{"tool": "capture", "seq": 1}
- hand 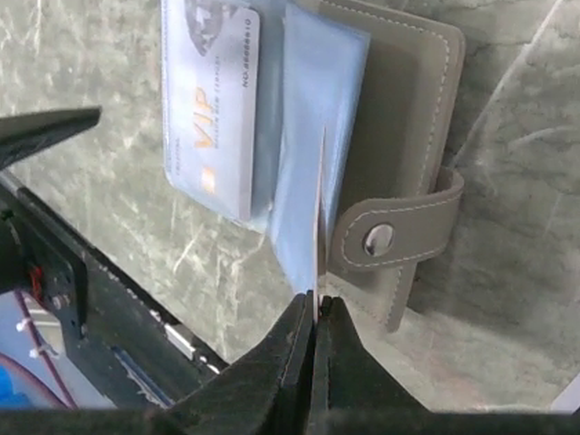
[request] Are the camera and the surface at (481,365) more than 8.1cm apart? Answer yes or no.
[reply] yes
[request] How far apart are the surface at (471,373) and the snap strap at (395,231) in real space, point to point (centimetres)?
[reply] 7.3cm
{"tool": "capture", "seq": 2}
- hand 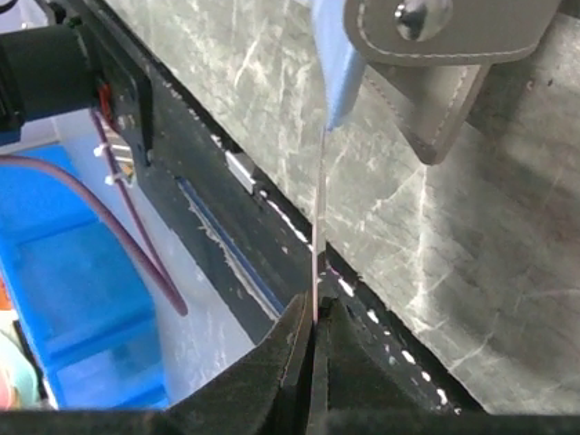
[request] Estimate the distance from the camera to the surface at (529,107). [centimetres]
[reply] 14.0cm
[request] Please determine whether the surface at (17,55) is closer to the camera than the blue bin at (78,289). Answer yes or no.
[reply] yes
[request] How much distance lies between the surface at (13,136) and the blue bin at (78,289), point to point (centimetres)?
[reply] 22.3cm
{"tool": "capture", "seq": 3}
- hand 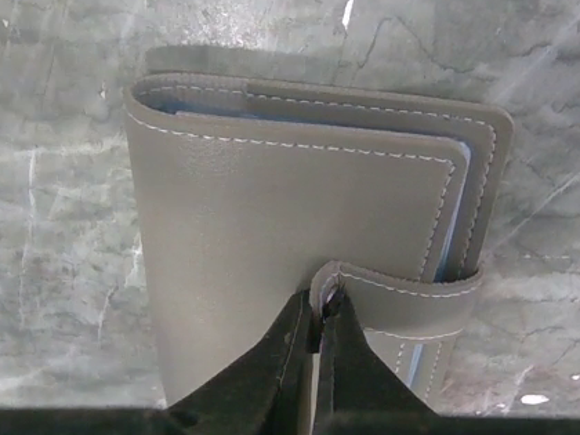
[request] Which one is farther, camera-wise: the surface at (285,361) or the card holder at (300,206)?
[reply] the card holder at (300,206)
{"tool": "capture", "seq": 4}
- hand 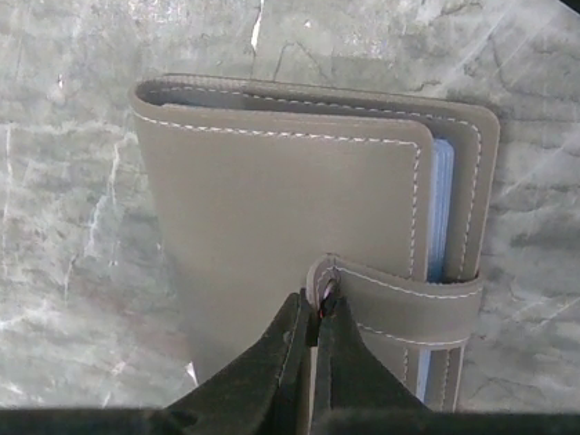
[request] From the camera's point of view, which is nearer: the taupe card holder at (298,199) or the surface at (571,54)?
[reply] the surface at (571,54)
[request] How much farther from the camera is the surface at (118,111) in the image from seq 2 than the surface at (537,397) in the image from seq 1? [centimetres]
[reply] 25.7cm
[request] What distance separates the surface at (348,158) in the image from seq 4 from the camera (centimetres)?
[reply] 12.8cm
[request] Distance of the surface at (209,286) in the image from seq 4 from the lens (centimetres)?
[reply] 16.4cm
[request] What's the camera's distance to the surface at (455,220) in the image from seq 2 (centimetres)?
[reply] 17.7cm
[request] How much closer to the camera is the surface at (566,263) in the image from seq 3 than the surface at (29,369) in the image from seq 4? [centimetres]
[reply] 9.8cm
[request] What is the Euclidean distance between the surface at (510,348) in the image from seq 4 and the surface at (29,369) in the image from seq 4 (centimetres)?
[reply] 18.7cm
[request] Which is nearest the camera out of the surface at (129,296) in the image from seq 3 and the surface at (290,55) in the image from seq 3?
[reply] the surface at (290,55) in the image from seq 3
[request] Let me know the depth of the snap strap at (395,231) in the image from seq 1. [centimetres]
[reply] 15.9cm
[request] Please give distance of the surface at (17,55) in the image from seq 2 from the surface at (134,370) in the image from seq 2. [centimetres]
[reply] 34.6cm
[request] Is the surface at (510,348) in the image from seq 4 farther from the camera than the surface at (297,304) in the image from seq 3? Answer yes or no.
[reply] yes
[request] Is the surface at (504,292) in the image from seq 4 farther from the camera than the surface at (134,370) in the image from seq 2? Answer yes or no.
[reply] no
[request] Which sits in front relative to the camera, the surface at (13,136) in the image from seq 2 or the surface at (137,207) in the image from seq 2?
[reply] the surface at (13,136) in the image from seq 2
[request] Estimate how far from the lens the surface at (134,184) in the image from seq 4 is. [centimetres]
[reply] 17.0cm
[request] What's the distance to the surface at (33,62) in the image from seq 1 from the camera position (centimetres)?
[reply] 41.4cm
